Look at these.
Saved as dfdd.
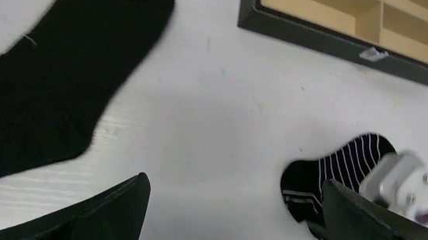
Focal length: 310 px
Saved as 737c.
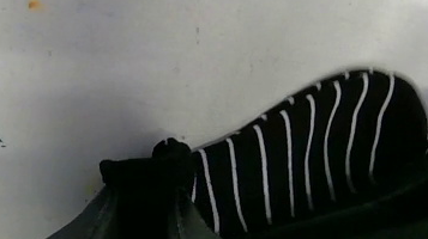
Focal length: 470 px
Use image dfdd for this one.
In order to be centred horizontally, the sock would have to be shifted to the right.
